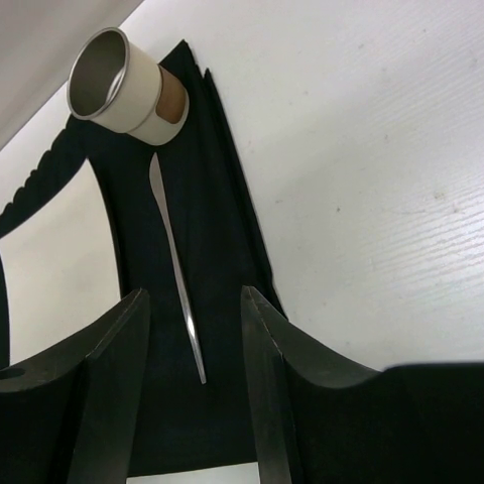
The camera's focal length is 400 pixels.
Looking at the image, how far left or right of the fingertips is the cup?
6 cm left, approximately.
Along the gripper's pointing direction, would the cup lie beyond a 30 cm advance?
no
